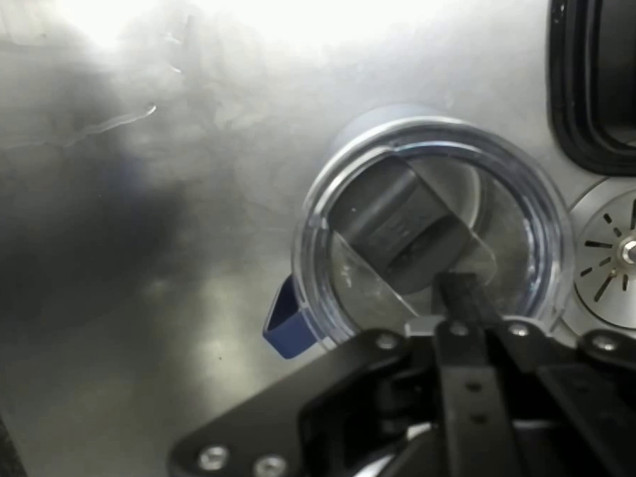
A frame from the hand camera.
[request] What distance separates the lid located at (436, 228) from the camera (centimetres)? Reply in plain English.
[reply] Its depth is about 17.8 cm.
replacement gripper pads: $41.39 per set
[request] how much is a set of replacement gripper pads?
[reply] A set costs $41.39.
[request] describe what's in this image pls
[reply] A black gripper reaches over a blue-handled mug with a clear lid and dark slider, sitting on a shiny metal surface next to a drain.
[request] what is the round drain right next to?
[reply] the mug with the clear lid
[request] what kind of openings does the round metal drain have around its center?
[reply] It has narrow slots arranged radially around the center.
